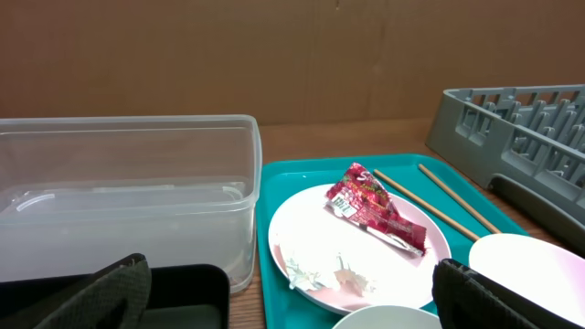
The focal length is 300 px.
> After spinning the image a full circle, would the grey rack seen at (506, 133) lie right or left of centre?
Right
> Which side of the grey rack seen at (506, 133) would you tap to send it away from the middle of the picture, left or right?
Left
